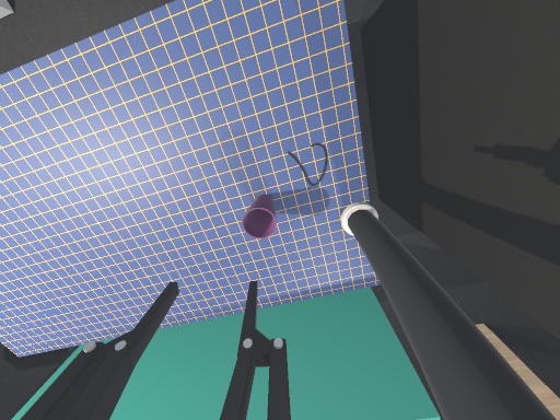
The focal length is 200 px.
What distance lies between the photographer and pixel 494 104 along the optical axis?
0.398 metres

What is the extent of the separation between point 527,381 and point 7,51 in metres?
3.180

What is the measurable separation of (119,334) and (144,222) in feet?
1.613

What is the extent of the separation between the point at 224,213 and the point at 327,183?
0.900 ft

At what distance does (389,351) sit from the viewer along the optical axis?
23.13 inches

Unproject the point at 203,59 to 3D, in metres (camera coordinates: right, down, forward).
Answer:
(-0.151, -0.298, 0.398)

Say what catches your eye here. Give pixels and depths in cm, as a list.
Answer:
- cup (259,218): 48.9 cm

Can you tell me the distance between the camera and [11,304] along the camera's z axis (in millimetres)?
669

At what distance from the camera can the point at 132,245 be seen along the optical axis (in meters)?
0.570

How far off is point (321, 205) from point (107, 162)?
1.730ft

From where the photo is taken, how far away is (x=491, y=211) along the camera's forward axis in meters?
0.465

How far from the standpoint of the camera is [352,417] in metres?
0.486

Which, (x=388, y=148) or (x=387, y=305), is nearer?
(x=388, y=148)

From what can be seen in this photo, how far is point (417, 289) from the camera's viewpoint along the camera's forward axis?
245 millimetres

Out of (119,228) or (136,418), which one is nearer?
(119,228)

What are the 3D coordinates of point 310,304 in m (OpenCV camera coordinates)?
(0.122, 0.384, 0.814)

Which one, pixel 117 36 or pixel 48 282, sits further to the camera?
pixel 48 282

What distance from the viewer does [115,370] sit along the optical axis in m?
0.089
